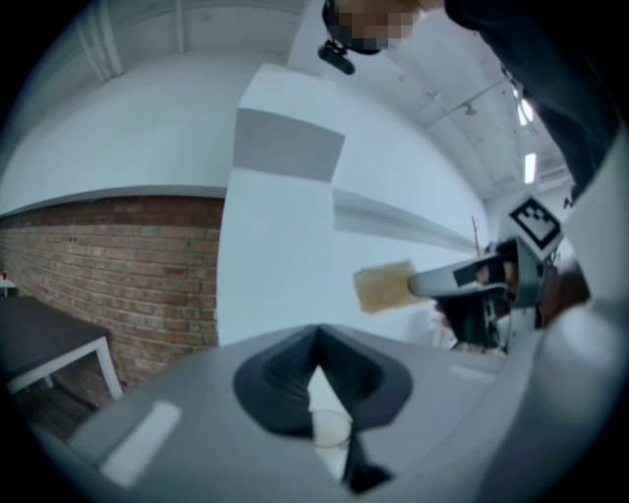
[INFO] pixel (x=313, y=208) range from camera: 531 millimetres
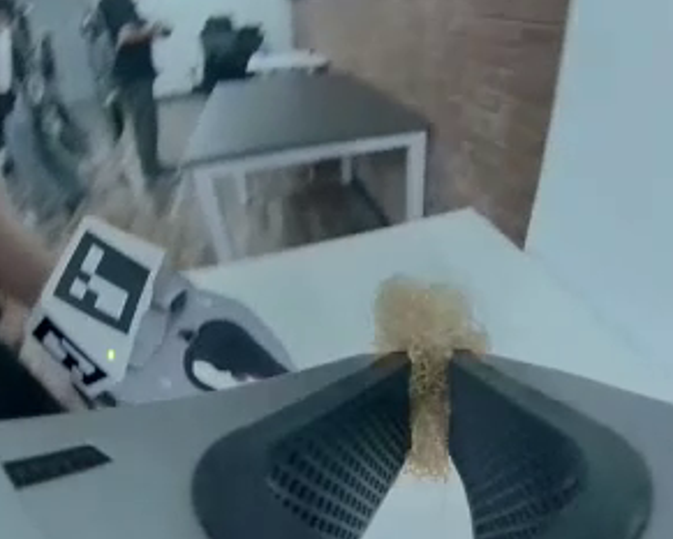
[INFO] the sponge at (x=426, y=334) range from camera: 120 millimetres
